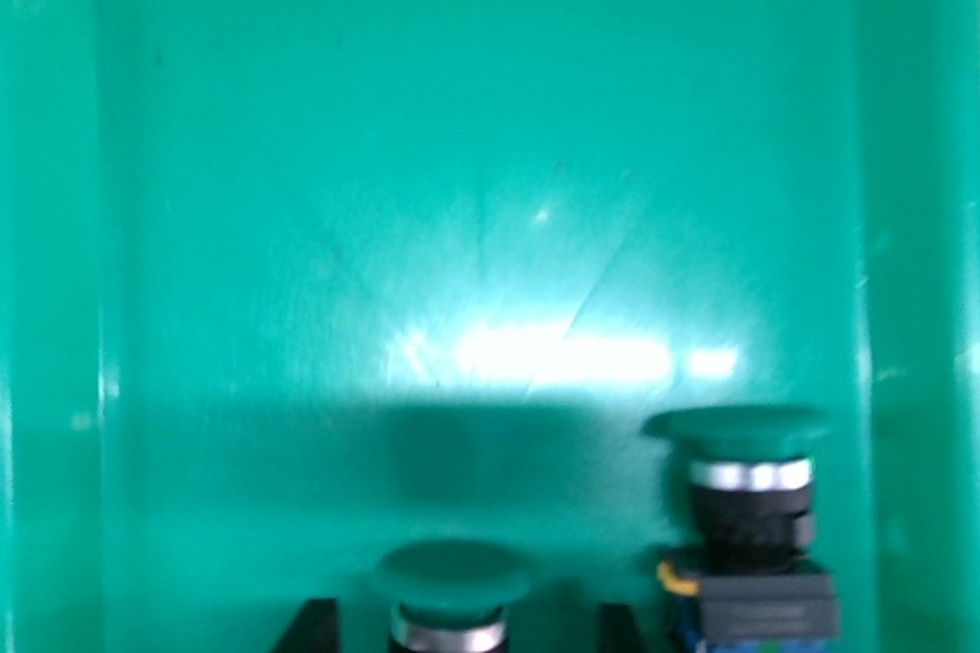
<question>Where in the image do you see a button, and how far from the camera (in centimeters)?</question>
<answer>453,586, 16.5 cm</answer>
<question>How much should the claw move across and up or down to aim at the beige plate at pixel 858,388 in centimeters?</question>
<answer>I don't see a beige plate.</answer>
